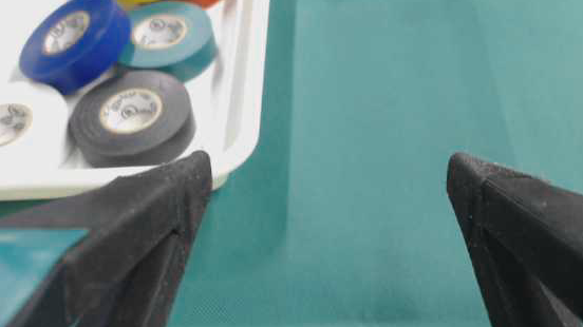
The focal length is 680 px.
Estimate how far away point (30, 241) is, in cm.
10.2
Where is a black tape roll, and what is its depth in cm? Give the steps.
Position in the image: (133, 119)
Endpoints: (71, 132), (190, 108)
Size in the image = sqrt((190 - 71)**2 + (132 - 108)**2) = 121 px
Actual size ~ 7.0 cm
Depth = focal length * actual size / size in the image = 680 * 7.0 / 121 = 39.3 cm
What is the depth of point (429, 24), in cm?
48.4
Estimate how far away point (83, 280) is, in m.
0.100
